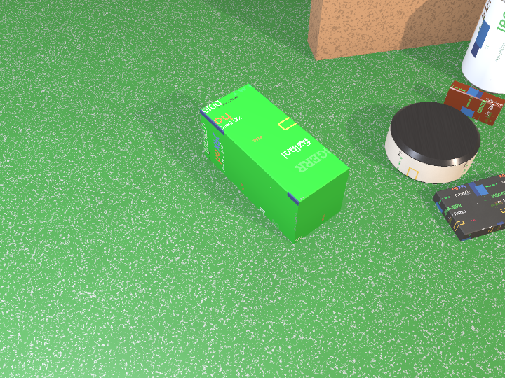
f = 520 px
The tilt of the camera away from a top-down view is 37°.
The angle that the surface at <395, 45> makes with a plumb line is 0°.
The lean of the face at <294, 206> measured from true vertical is 0°.
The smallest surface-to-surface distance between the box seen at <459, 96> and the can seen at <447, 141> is 3.2 cm.
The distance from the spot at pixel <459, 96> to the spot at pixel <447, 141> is 8.6 cm.
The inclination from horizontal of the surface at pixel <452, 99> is 90°.
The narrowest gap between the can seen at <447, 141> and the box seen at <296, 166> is 7.6 cm.
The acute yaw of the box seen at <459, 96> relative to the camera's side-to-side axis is 34°.
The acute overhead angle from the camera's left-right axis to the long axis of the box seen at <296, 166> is 51°.
